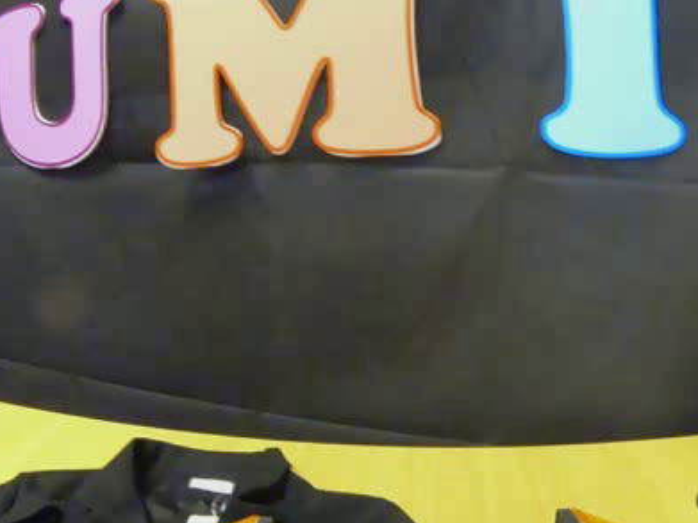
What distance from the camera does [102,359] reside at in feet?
2.586

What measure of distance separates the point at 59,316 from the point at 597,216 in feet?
2.424

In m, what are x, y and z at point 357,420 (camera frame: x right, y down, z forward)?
(0.010, 0.222, 0.709)

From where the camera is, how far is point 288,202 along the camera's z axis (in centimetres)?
68.7

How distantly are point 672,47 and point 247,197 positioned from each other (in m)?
0.537

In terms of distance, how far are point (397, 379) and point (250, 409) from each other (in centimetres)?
20.6

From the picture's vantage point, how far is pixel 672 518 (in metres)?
0.401

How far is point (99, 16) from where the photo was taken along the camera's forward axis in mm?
709

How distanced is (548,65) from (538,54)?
1.8 centimetres

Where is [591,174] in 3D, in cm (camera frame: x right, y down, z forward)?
(26.2, -11.4, 59.9)

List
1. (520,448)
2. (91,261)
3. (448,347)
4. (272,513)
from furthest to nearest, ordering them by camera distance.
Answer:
(91,261)
(448,347)
(520,448)
(272,513)

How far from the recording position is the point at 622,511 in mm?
424

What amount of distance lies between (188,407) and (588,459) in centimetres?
52.5

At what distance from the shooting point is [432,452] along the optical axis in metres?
0.559

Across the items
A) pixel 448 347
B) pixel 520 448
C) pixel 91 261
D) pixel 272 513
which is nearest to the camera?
pixel 272 513

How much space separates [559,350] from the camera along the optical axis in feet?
2.078

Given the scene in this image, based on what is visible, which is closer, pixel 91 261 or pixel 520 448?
pixel 520 448

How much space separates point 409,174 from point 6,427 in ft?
1.890

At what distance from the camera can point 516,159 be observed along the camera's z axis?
2.025 feet

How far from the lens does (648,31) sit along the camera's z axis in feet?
1.839

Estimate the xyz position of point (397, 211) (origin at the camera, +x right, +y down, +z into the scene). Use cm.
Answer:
(5.4, -6.5, 65.7)

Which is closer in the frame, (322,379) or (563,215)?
(563,215)

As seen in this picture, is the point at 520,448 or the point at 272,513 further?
the point at 520,448
